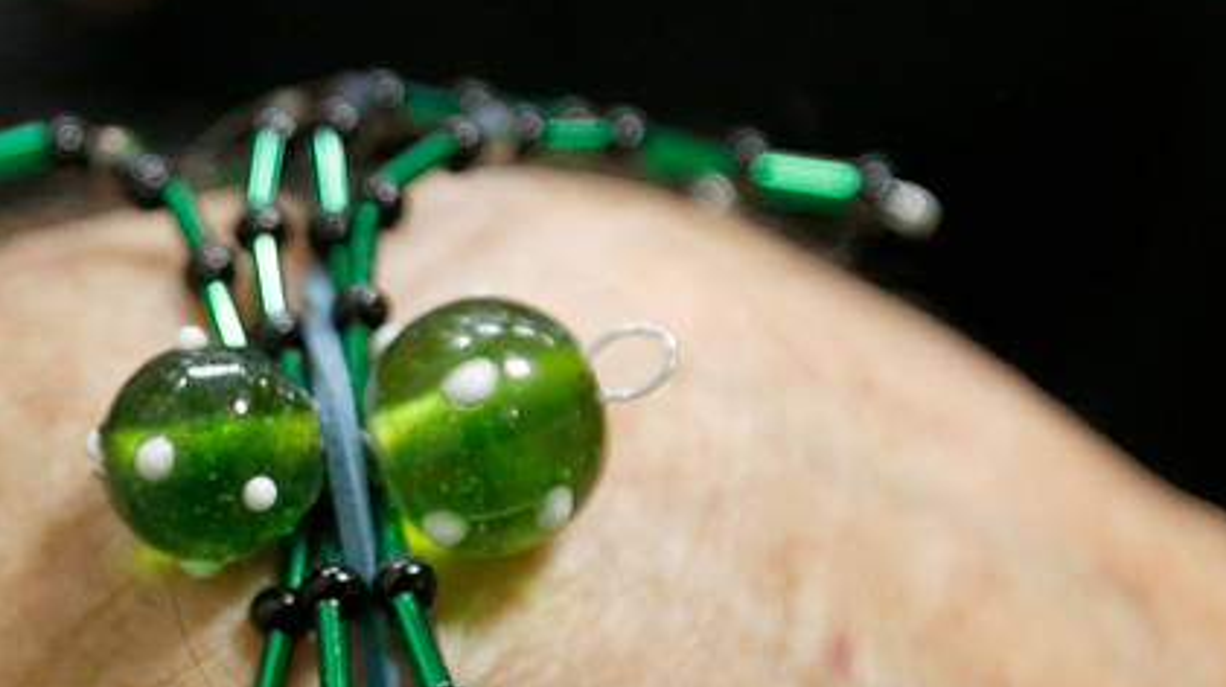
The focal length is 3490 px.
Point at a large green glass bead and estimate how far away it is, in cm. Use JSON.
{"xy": [487, 426], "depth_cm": 20.1}
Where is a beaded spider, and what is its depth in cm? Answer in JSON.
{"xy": [345, 525], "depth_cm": 20.6}
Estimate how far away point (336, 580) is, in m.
0.20
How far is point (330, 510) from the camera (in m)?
0.21
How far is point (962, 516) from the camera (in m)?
0.23
